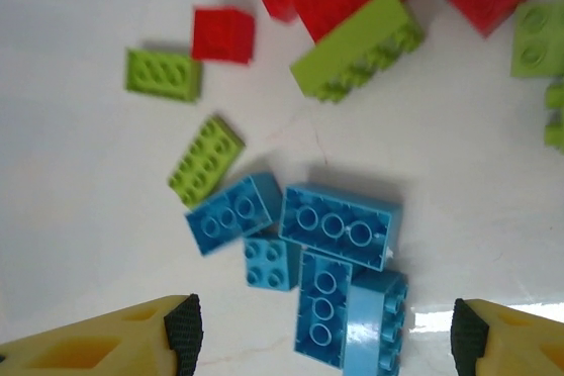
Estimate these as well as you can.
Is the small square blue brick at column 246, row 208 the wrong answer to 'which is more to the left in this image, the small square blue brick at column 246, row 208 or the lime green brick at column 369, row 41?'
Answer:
no
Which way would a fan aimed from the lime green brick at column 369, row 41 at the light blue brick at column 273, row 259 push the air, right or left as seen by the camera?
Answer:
left
